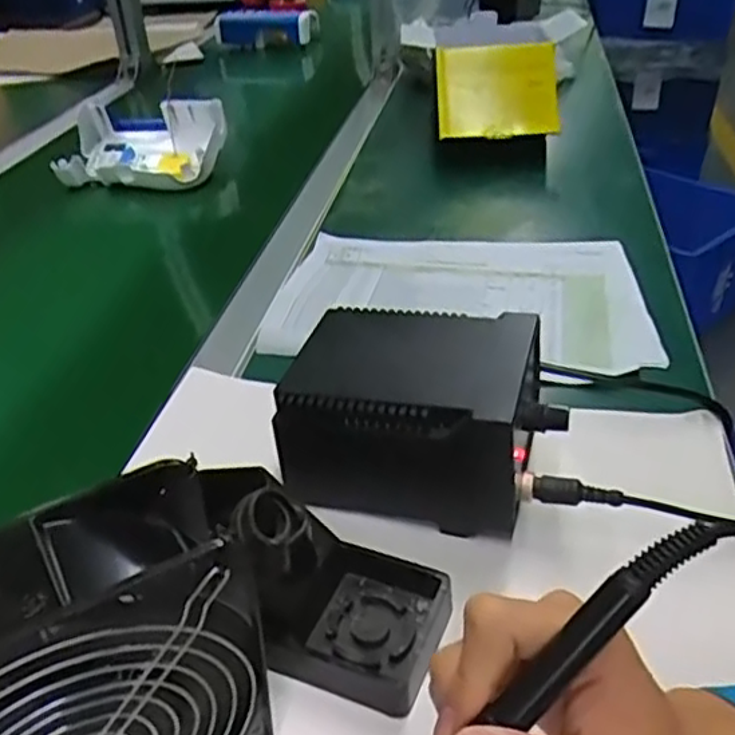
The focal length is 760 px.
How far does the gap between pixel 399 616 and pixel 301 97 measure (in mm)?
1205

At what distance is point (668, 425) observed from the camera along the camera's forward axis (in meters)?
0.513

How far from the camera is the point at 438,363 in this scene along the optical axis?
18.92 inches

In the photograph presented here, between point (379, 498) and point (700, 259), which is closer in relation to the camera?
point (379, 498)

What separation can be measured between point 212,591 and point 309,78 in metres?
1.267

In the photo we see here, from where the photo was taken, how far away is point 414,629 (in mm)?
393

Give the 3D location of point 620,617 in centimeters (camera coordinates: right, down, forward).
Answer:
(8.0, 7.9, 24.2)

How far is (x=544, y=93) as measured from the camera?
0.848 metres

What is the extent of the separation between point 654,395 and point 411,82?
704 millimetres

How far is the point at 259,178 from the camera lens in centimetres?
149.1

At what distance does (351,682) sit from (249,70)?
134.5 cm

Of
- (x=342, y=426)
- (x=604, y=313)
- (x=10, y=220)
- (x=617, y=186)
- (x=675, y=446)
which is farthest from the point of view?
(x=10, y=220)

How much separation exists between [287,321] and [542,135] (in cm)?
42.2

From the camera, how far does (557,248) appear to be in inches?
28.02

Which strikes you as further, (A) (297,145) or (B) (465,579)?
(A) (297,145)

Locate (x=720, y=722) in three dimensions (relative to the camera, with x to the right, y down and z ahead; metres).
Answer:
(0.137, 0.138, 0.297)

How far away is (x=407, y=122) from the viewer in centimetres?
99.0

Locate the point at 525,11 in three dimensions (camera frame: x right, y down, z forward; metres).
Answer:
(0.318, -0.716, 1.523)

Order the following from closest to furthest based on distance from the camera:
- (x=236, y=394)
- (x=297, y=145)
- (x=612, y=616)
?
(x=612, y=616)
(x=236, y=394)
(x=297, y=145)

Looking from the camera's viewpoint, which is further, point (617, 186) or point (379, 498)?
point (617, 186)

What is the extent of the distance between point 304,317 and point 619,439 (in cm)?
26.2

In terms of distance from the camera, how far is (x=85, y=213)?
981 mm

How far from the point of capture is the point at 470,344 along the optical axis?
0.482 m
